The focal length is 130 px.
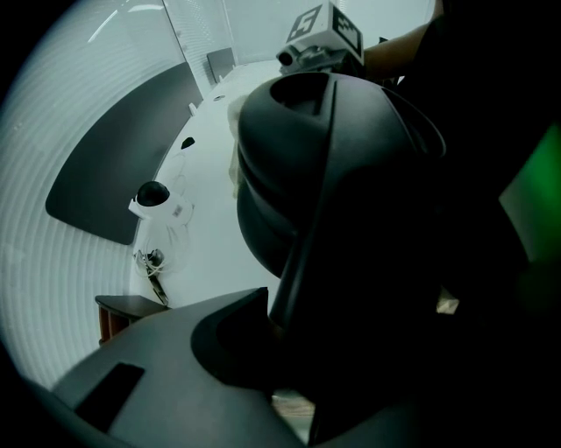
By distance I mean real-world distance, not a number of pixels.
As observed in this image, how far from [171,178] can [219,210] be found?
227 millimetres

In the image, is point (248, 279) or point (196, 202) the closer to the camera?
point (248, 279)

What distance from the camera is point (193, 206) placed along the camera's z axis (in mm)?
278

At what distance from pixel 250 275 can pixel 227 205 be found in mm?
154

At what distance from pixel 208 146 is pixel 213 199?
22.2 centimetres

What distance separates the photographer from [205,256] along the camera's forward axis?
236mm

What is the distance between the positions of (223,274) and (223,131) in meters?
0.451

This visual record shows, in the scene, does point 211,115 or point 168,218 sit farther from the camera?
point 211,115

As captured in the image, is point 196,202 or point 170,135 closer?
point 196,202

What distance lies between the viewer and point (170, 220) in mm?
227

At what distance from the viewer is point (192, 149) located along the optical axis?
35.9cm

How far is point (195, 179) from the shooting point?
0.307 metres

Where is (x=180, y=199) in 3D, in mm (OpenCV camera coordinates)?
(-212, -52, 239)

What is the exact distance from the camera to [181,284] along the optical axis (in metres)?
0.219

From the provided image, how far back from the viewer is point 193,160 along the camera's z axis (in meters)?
0.337

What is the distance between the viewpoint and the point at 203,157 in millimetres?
338

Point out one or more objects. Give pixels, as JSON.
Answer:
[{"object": "black kettle", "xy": [298, 176]}]

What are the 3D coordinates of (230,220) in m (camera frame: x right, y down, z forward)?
(-0.102, -0.008, 0.259)
